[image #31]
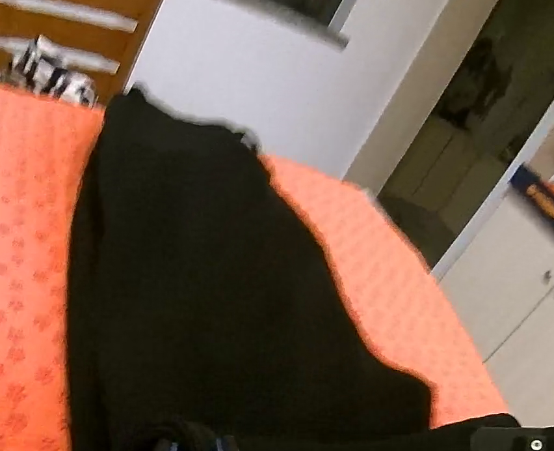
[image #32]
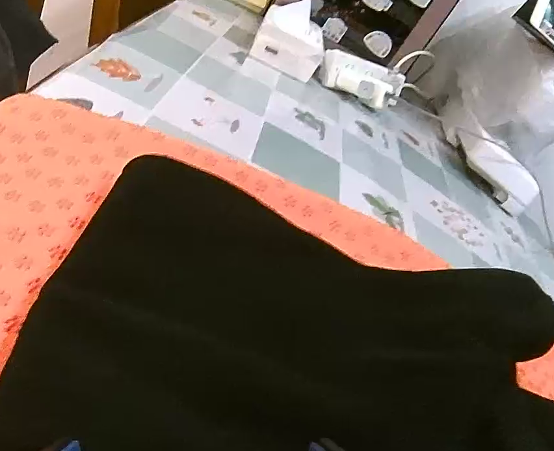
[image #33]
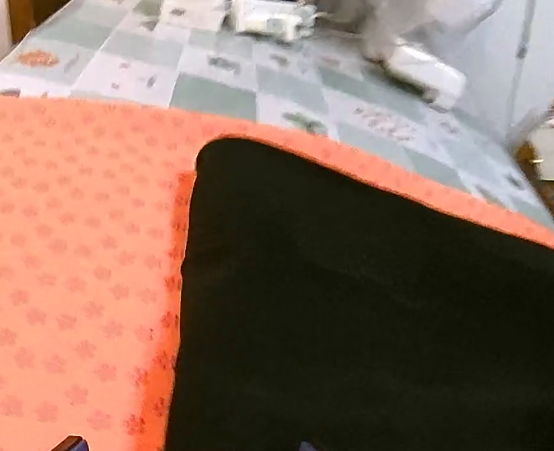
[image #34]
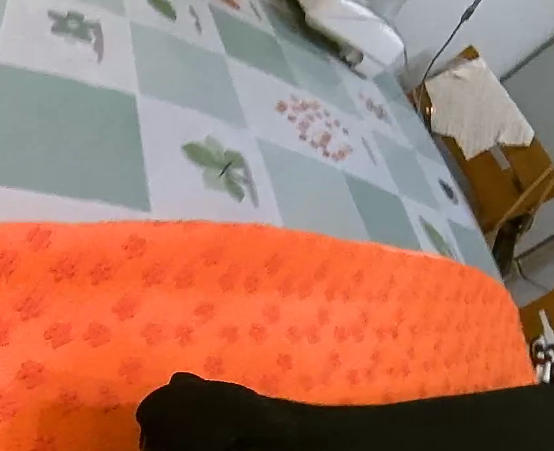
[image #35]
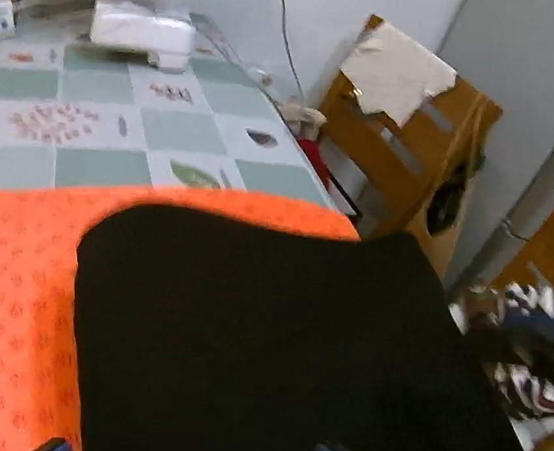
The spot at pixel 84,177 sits 43.5 centimetres from the camera.
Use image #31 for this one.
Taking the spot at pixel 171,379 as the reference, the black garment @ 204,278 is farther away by 8.6 centimetres.
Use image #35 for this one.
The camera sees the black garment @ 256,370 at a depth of 25.7 centimetres.
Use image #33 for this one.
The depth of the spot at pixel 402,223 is 38.5 centimetres.
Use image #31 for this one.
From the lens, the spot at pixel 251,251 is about 40.5 centimetres away.
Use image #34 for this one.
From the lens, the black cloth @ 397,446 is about 21.6 centimetres away.
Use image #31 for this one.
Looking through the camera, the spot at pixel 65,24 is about 101.5 centimetres away.
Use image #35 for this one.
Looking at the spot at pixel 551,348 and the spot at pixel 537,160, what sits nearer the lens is the spot at pixel 551,348.
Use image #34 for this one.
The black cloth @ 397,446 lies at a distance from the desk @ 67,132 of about 24.1 centimetres.
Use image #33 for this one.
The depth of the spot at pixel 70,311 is 25.7 centimetres.
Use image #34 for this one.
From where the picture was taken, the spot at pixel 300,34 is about 60.7 centimetres away.
